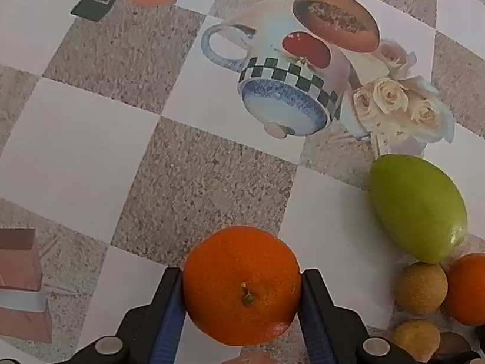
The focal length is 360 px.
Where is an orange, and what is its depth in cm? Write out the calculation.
Location: (242, 273)
Edges: (183, 286), (300, 286)
Apparent size = 300 - 183 = 117 px
Actual size ≈ 3.5 cm
Distance from the camera = focal length · actual size / apparent size = 360 · 3.5 / 117 = 10.8 cm
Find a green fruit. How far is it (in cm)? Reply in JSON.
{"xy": [419, 204], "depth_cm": 13.4}
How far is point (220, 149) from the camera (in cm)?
15.9
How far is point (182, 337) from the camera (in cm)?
13.9
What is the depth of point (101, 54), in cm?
16.1
